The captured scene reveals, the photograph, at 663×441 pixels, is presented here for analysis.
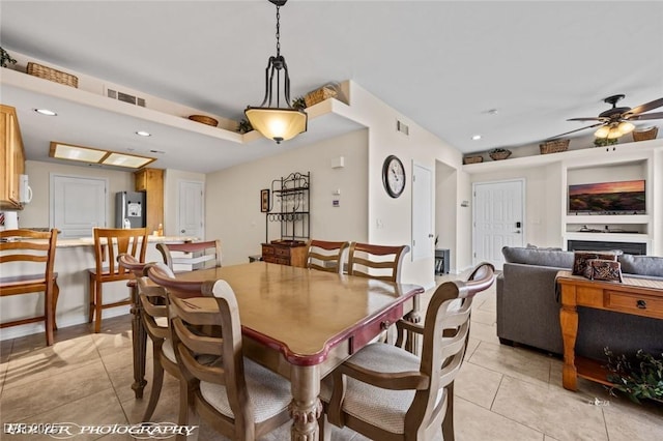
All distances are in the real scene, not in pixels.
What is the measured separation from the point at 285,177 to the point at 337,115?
1770 mm

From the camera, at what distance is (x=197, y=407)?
3.72ft

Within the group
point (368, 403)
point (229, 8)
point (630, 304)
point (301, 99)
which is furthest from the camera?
point (301, 99)

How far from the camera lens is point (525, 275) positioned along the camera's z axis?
243cm

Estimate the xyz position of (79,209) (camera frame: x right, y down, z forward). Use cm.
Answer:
(-512, -22, 546)

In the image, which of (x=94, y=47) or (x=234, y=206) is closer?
(x=94, y=47)

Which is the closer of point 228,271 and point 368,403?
point 368,403

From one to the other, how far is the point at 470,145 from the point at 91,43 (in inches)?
247

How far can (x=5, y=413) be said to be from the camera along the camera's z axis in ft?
5.38

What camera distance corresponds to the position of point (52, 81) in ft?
8.07

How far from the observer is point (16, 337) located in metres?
2.67

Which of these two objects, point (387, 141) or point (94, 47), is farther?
point (387, 141)

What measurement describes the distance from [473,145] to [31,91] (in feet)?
22.3

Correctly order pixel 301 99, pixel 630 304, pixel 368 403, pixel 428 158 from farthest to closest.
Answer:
pixel 428 158 > pixel 301 99 > pixel 630 304 > pixel 368 403

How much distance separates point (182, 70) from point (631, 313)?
4.28m

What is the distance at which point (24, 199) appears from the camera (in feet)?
10.7

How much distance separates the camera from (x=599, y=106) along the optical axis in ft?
12.4

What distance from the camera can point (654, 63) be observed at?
2.78 meters

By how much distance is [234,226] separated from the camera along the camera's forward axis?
5.56m

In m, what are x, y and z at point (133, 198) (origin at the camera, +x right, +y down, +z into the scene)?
(-4.09, -0.46, 5.55)

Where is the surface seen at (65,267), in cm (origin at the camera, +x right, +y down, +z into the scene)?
(-298, 53, 302)

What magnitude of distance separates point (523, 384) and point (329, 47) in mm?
3208

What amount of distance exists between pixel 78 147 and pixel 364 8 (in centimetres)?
459
